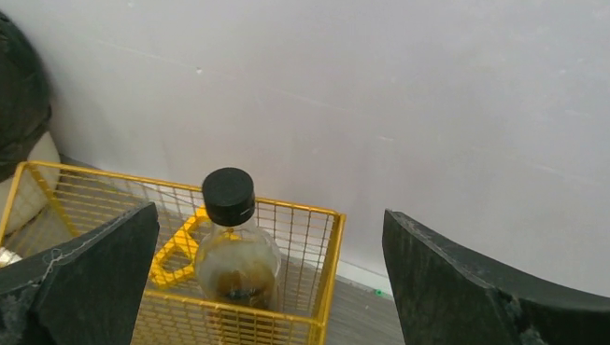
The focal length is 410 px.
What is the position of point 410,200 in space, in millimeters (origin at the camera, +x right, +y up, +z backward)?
(108, -28, -425)

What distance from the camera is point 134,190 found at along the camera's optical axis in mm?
594

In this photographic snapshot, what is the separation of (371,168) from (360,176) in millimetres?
18

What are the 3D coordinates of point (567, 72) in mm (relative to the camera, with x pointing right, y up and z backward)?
(178, 69, -287)

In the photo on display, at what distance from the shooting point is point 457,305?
0.301 feet

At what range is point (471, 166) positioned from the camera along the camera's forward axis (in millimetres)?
369

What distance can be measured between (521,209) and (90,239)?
0.38 metres

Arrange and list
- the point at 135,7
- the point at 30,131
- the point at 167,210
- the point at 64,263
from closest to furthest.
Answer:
the point at 64,263
the point at 135,7
the point at 30,131
the point at 167,210

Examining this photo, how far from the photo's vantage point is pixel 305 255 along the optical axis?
539 millimetres

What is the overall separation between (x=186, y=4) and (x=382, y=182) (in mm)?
254

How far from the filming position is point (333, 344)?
0.46 metres

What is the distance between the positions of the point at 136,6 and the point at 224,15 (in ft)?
0.32

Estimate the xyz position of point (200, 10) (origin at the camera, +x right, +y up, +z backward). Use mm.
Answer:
(-94, 145, -353)

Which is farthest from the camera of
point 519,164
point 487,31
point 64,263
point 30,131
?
point 30,131

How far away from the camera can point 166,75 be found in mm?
424

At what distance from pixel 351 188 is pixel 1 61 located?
1.324 feet

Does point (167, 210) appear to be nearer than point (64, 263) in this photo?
No

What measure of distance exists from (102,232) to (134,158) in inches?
19.50

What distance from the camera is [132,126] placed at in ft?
1.68

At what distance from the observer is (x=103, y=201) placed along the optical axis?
0.57 m

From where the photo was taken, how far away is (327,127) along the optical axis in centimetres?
39.7

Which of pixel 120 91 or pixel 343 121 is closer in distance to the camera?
pixel 343 121

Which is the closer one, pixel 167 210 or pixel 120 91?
pixel 120 91
